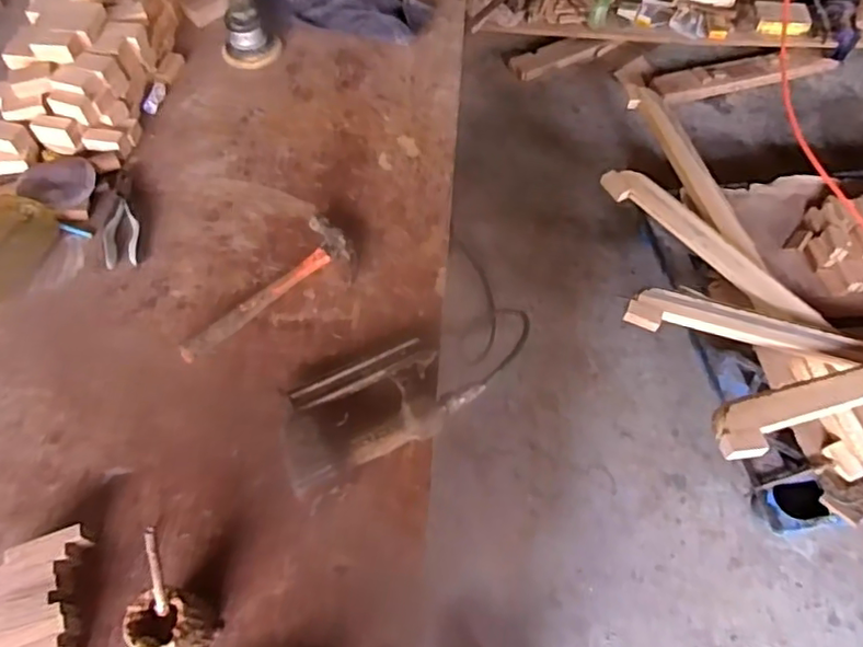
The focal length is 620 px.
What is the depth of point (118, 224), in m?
1.01
